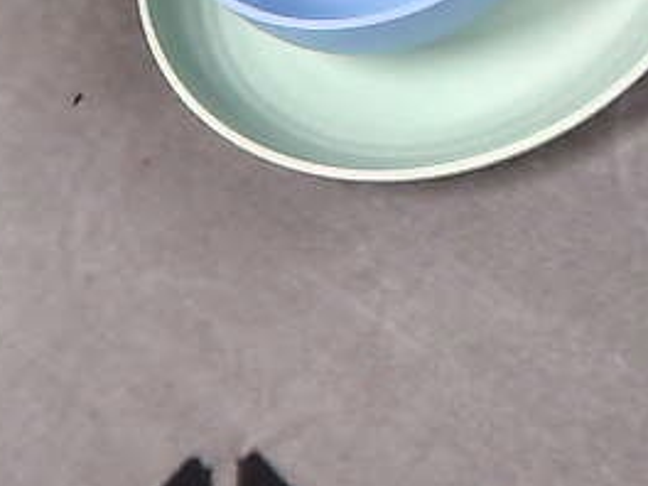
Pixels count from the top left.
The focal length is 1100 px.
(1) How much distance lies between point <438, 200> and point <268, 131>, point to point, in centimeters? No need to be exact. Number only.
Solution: 6
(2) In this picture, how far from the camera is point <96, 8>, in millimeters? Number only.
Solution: 428
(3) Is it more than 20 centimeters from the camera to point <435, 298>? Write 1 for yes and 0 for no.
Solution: 1
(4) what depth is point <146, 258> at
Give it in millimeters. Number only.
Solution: 383
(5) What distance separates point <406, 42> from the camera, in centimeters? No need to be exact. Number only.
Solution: 34
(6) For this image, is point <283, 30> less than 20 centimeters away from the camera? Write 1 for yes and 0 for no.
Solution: 0
